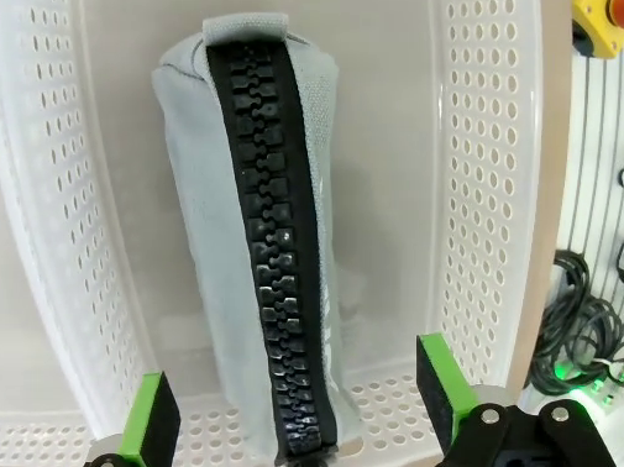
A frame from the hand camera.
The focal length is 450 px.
(1) Please compare pixel 598,277 and pixel 484,213 and say which is nearer to the camera. Answer in a sentence.
Solution: It looks like pixel 484,213 is nearer.
(2) distance from pixel 484,213 to pixel 209,237? Roughly is fine. Tell me briefly.
Solution: Approximately 14 centimeters.
(3) Report the depth value at pixel 321,315. Roughly is fine. Tell me briefly.
Solution: 17 centimeters.
(4) Tell me the distance between the camera and pixel 61,258. Roughly is fine. Tell me briefly.
Solution: About 16 centimeters.
(5) Which is farther from the spot the photo was taken from, pixel 614,267 or pixel 174,126? Answer in a sentence.
Solution: Pixel 614,267 is further.
(6) From where this photo was taken, how far away is pixel 209,237? Roughly is fine. Answer in a sentence.
Solution: It's 20 centimeters away.
